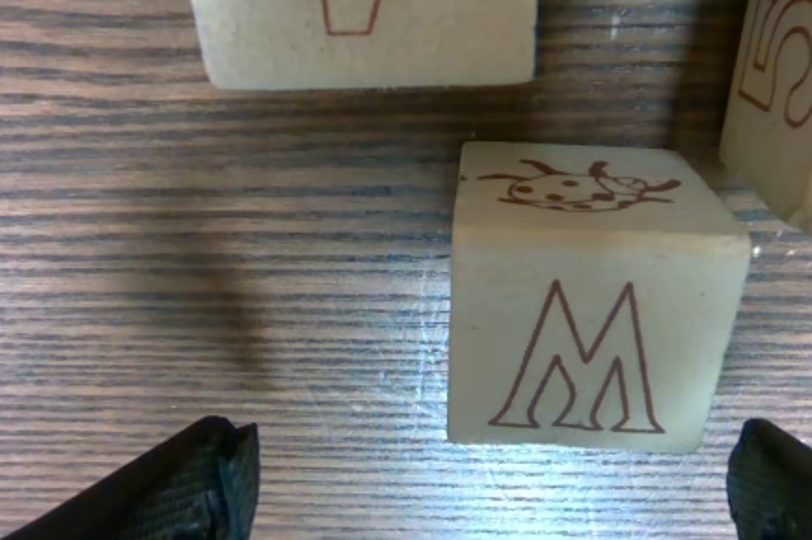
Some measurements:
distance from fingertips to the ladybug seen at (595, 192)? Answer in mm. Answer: 49 mm
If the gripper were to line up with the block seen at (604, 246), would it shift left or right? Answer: Right
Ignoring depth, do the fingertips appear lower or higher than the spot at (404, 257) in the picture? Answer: Lower
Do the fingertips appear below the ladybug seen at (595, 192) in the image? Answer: Yes
